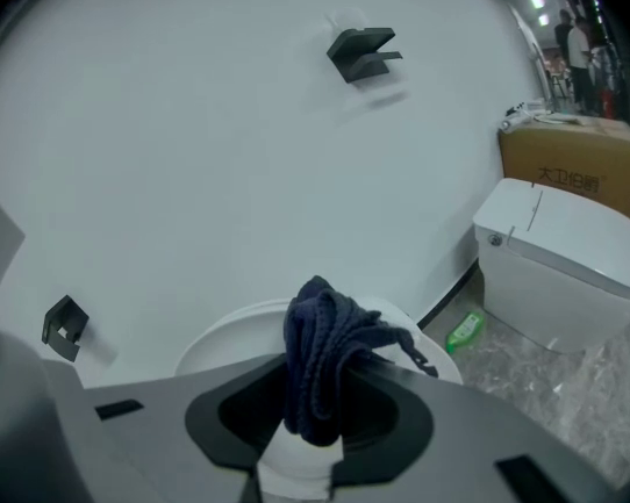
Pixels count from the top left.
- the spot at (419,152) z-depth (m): 0.48
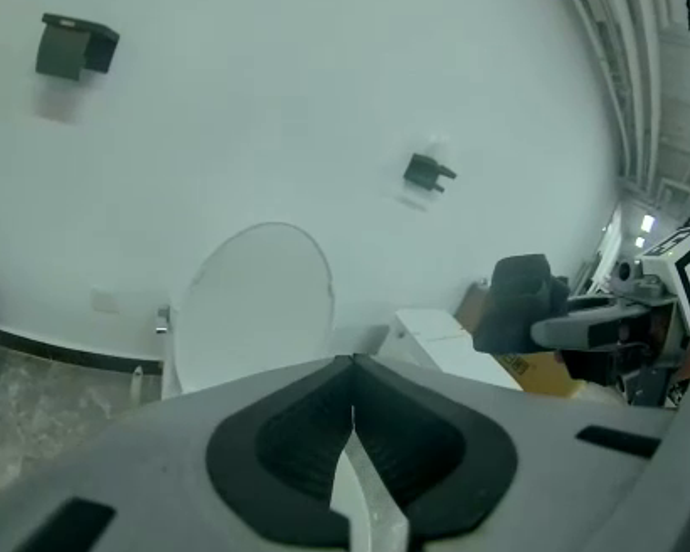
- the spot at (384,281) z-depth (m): 1.15
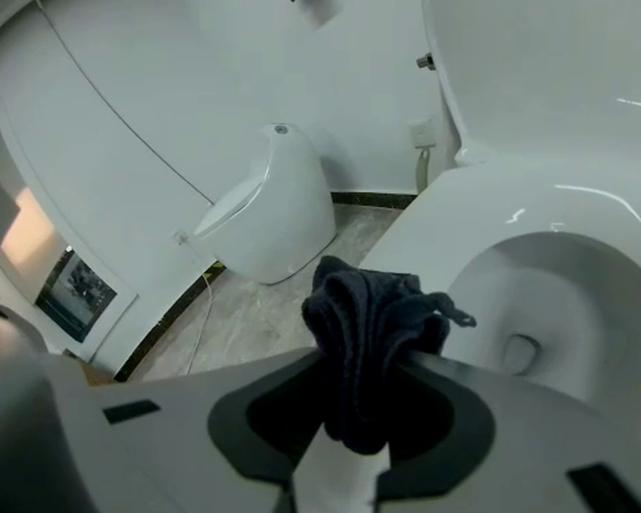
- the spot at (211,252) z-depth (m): 0.88
